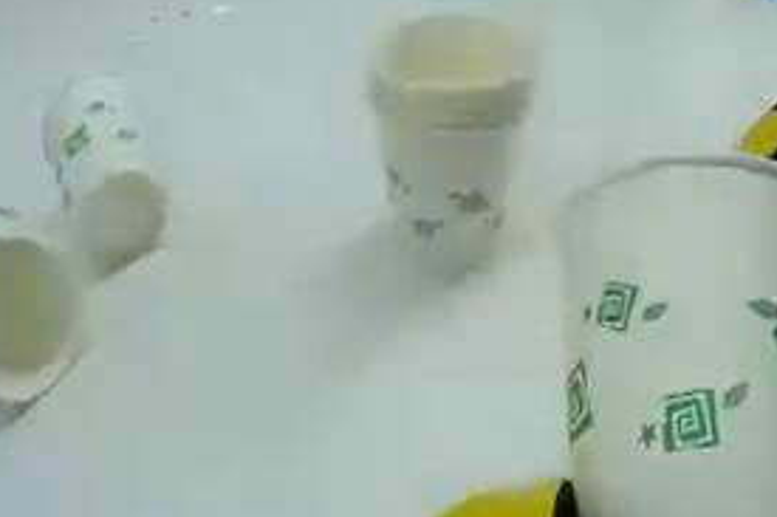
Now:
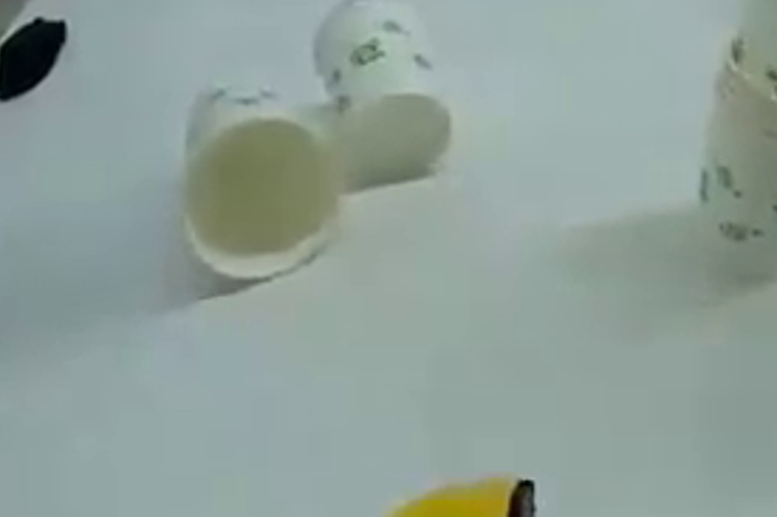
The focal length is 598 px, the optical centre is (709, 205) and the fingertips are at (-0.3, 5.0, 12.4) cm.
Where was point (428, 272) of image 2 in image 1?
[172, 344]
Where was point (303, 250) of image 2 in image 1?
[67, 353]
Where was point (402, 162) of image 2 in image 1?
[135, 239]
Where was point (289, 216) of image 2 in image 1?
[47, 325]
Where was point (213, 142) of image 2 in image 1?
out of view
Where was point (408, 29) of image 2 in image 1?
[113, 105]
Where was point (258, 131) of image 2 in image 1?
out of view
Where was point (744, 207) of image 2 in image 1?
[424, 202]
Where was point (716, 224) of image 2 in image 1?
[411, 224]
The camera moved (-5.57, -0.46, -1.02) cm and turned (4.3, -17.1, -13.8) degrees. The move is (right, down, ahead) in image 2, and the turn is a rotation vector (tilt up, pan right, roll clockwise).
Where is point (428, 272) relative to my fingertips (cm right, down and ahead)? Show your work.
In image 1: (172, 344)
Lens distortion: too large to triangulate
Depth ≈ 24.2 cm
Right of the camera ≈ -12.4 cm
Down from the camera ≈ 3.0 cm
From the fingertips = (right, down, depth) - fingertips = (-12.4, 3.0, 24.2) - (-0.3, 5.0, 12.4) = (-12.1, -2.0, 11.8) cm
Between the fingers? no
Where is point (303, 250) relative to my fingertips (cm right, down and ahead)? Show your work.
In image 1: (67, 353)
Lens distortion: too large to triangulate
Depth ≈ 22.0 cm
Right of the camera ≈ -17.9 cm
Down from the camera ≈ 2.0 cm
From the fingertips = (right, down, depth) - fingertips = (-17.9, 2.0, 22.0) - (-0.3, 5.0, 12.4) = (-17.6, -3.0, 9.6) cm
Between the fingers? no
